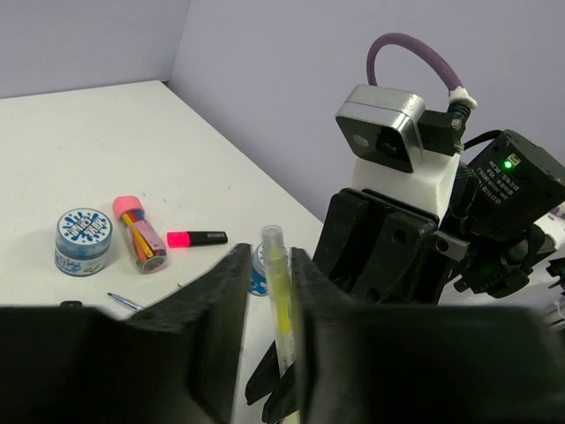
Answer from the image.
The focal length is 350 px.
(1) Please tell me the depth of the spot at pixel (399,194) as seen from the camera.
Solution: 7.8 in
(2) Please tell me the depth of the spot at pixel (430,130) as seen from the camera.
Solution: 6.6 in
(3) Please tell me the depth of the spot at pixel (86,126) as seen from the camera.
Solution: 25.8 in
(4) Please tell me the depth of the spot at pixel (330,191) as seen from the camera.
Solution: 31.3 in
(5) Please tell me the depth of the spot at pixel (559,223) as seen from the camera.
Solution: 12.8 in
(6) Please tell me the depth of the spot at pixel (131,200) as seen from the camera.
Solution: 21.2 in
